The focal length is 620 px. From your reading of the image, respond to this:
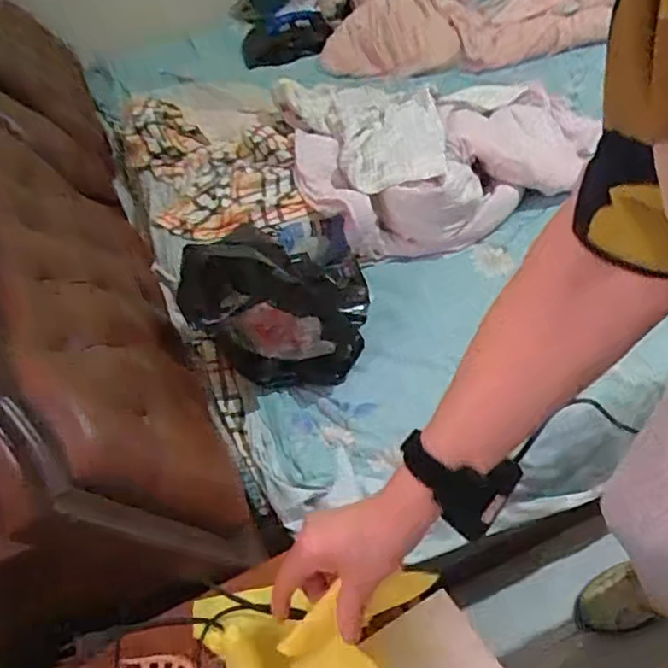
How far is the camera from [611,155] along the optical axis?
0.355 metres

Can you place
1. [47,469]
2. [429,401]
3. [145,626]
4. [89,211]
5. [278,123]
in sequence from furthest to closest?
[278,123] → [89,211] → [429,401] → [145,626] → [47,469]

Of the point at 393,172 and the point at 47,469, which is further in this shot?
the point at 393,172

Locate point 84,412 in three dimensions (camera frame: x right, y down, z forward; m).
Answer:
(-0.235, 0.074, 0.584)

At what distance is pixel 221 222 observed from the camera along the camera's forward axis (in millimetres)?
1009

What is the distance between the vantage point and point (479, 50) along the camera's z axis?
1505mm

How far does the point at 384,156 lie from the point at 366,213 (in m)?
0.110

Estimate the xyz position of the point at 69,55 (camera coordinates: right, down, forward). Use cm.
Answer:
(-63.1, -66.6, 147.9)

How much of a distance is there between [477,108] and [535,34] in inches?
20.33

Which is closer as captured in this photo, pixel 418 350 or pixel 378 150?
pixel 418 350

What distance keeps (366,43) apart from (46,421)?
4.839 ft

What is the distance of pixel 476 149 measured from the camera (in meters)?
1.044

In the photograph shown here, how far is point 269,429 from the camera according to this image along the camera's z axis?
0.836m

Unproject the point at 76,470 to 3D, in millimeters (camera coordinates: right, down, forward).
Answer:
(-229, 121, 551)

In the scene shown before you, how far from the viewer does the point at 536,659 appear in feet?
3.330

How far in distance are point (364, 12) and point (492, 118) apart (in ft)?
2.365

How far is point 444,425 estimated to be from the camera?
0.427 meters

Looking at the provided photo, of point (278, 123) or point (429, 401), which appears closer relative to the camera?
point (429, 401)

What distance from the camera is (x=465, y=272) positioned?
1.012 m

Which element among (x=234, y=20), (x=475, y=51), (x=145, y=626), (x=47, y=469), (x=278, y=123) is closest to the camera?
(x=47, y=469)

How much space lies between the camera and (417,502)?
439mm

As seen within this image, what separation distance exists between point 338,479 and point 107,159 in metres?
0.833

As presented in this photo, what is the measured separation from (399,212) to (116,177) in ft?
1.994
